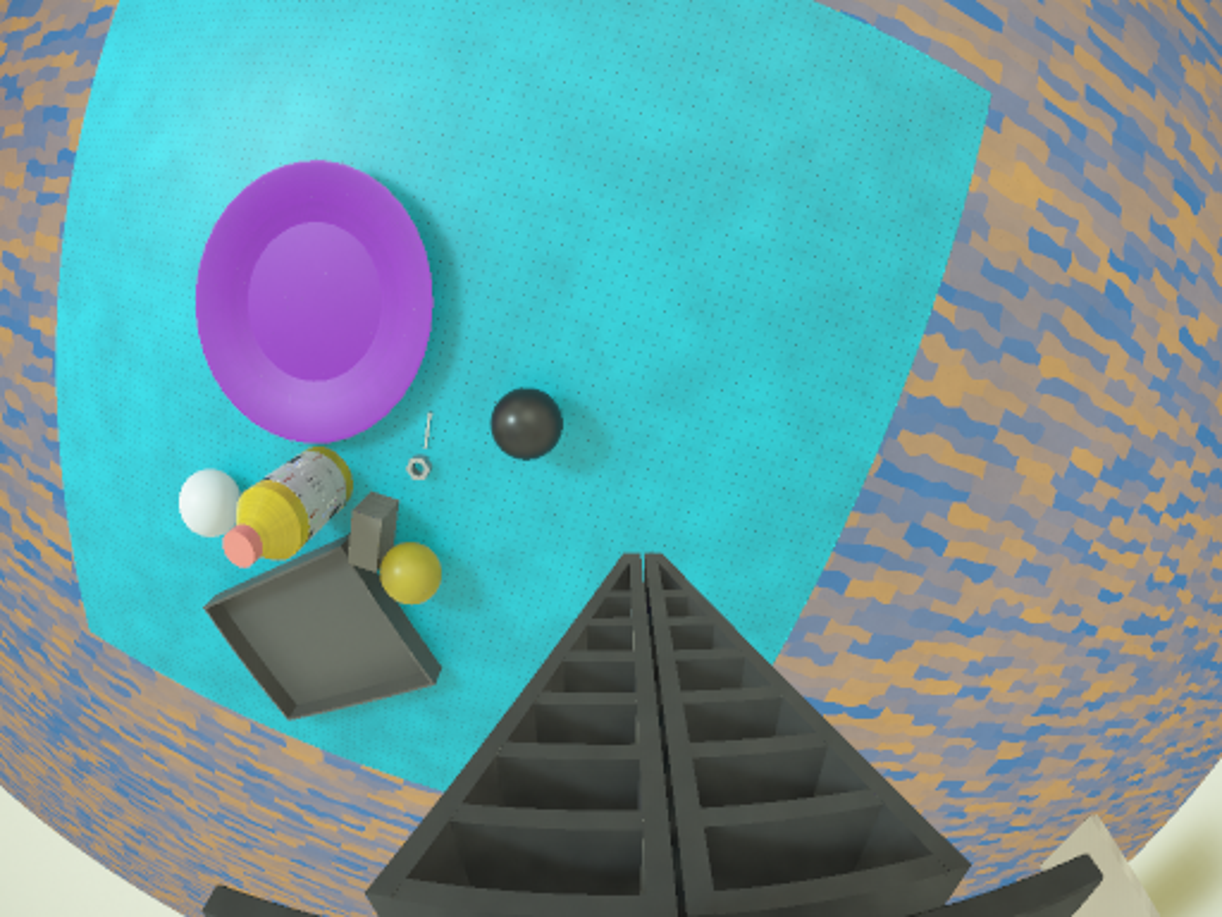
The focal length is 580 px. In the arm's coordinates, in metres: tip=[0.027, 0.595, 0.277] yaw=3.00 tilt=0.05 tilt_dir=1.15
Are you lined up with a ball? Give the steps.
Ball: pixel (526, 423)
Where the gripper would land: (631, 366)
Gap right in the image ≈ -0.076 m
Gap up in the image ≈ -0.032 m
Image right, in the arm's axes = (cos(yaw), sin(yaw)) = (cos(3.00), sin(3.00)) = (-0.990, 0.141)
Image up, in the arm's axes = (-sin(yaw), cos(yaw)) = (-0.141, -0.990)
Move = gap right × image right + gap up × image up = -0.076 × (-0.990, 0.141) + (-0.032) × (-0.141, -0.990) = (0.080, 0.021) m
Target = tip + move = (0.027, 0.595) + (0.080, 0.021) = (0.107, 0.616) m
Length of the move = √(0.080² + 0.021²) = 0.083 m
Lined up (within 0.02 m)? 0.083 ≥ 0.02, so no
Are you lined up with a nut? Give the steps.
Nut: pixel (414, 471)
Where the gripper would land: (631, 366)
Gap right in the image ≈ -0.187 m
Gap up in the image ≈ -0.088 m
Image right, in the arm's axes = (cos(yaw), sin(yaw)) = (cos(3.00), sin(3.00)) = (-0.990, 0.141)
Image up, in the arm's axes = (-sin(yaw), cos(yaw)) = (-0.141, -0.990)
Move = gap right × image right + gap up × image up = -0.187 × (-0.990, 0.141) + (-0.088) × (-0.141, -0.990) = (0.198, 0.061) m
Target = tip + move = (0.027, 0.595) + (0.198, 0.061) = (0.225, 0.656) m
Length of the move = √(0.198² + 0.061²) = 0.207 m
Lined up (within 0.02 m)? 0.207 ≥ 0.02, so no
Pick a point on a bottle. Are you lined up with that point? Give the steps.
Bottle: pixel (287, 507)
Where the gripper would land: (631, 366)
Gap right in the image ≈ -0.261 m
Gap up in the image ≈ -0.082 m
Image right, in the arm's axes = (cos(yaw), sin(yaw)) = (cos(3.00), sin(3.00)) = (-0.990, 0.141)
Image up, in the arm's axes = (-sin(yaw), cos(yaw)) = (-0.141, -0.990)
Move = gap right × image right + gap up × image up = -0.261 × (-0.990, 0.141) + (-0.082) × (-0.141, -0.990) = (0.270, 0.044) m
Target = tip + move = (0.027, 0.595) + (0.270, 0.044) = (0.297, 0.639) m
Length of the move = √(0.270² + 0.044²) = 0.274 m
Lined up (within 0.02 m)? 0.274 ≥ 0.02, so no
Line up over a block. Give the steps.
Block: pixel (373, 531)
Where the gripper would land: (631, 366)
Gap right in the image ≈ -0.219 m
Gap up in the image ≈ -0.129 m
Image right, in the arm's axes = (cos(yaw), sin(yaw)) = (cos(3.00), sin(3.00)) = (-0.990, 0.141)
Image up, in the arm's axes = (-sin(yaw), cos(yaw)) = (-0.141, -0.990)
Move = gap right × image right + gap up × image up = -0.219 × (-0.990, 0.141) + (-0.129) × (-0.141, -0.990) = (0.235, 0.097) m
Target = tip + move = (0.027, 0.595) + (0.235, 0.097) = (0.262, 0.692) m
Length of the move = √(0.235² + 0.097²) = 0.254 m
Lined up before the move (within 0.02 m)? 0.254 ≥ 0.02, so no
